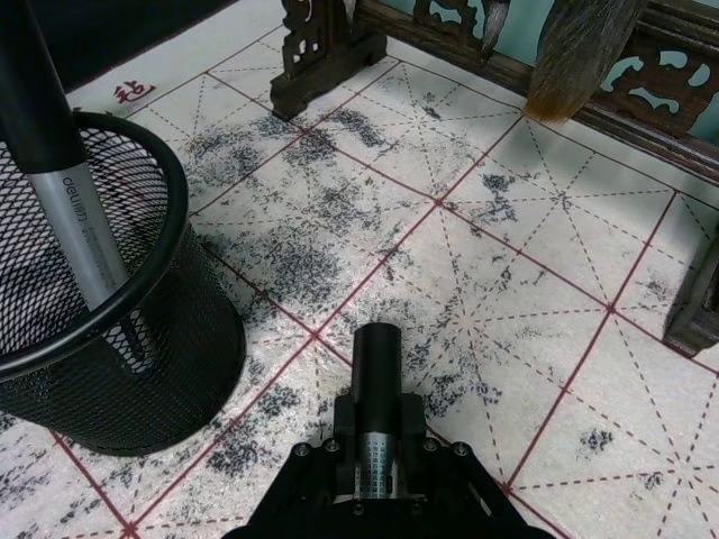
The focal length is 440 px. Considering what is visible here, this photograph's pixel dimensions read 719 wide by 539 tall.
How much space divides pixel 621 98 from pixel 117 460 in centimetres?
25.5

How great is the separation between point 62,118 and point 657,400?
238mm

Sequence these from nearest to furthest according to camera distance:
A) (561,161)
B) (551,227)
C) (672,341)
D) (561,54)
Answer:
1. (561,54)
2. (672,341)
3. (551,227)
4. (561,161)

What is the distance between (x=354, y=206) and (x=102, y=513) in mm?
173

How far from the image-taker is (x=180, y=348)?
139mm

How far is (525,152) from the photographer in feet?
0.859

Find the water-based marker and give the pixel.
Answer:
(376, 362)

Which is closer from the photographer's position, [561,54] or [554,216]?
[561,54]

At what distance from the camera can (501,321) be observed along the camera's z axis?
20.2cm

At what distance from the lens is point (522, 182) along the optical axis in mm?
249

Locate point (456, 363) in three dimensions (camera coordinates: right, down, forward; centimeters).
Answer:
(4.3, 4.1, 19.2)

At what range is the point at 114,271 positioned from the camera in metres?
0.149

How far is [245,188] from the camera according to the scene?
0.247m

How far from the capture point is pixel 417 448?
14.4cm

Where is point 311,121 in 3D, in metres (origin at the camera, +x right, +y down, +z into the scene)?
(-0.028, -0.093, 0.278)

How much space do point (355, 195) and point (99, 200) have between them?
13.3 centimetres

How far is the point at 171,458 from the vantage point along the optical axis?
171 mm
